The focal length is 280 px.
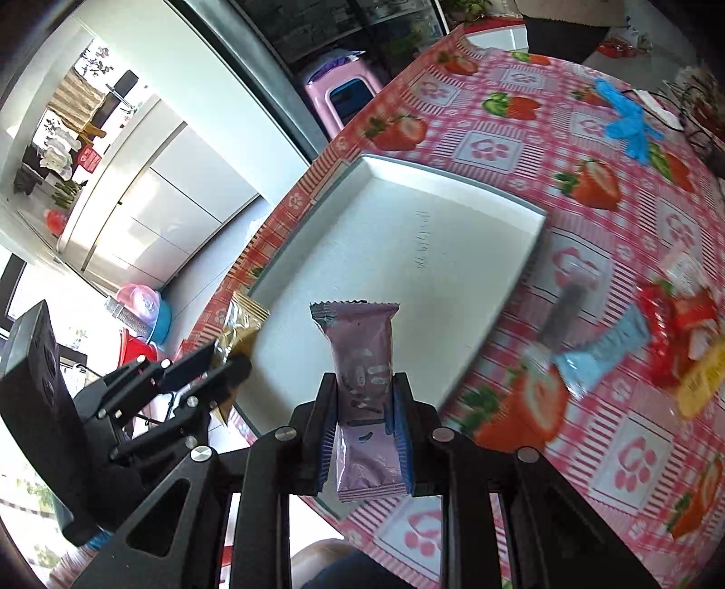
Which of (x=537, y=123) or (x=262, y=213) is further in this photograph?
(x=262, y=213)

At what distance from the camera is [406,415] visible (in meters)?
0.09

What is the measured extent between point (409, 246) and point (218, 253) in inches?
54.28

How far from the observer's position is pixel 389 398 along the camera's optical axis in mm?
120

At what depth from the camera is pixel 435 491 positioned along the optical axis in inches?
2.56

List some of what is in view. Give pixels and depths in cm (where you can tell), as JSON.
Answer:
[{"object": "shiny strawberry-print tablecloth", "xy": [499, 145], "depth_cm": 25.9}, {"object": "pale blue bar", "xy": [603, 349], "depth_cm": 14.7}, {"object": "red wrapper", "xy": [666, 326]}]

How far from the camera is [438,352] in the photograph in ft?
0.69

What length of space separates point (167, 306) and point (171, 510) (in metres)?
1.72

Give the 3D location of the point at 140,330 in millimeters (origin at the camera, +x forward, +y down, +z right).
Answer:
(1210, 118, -1279)

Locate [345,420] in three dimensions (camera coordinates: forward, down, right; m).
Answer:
(0.120, 0.050, -0.009)

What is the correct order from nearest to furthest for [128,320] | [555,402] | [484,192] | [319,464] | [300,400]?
[319,464] < [555,402] < [484,192] < [300,400] < [128,320]

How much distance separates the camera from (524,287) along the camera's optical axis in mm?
202

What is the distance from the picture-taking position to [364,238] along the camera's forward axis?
0.903ft

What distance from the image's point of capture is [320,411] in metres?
0.09

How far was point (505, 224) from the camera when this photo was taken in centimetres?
22.0

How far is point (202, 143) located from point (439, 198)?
1.18 m

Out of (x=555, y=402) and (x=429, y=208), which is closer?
(x=555, y=402)

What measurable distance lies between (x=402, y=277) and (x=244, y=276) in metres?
0.17
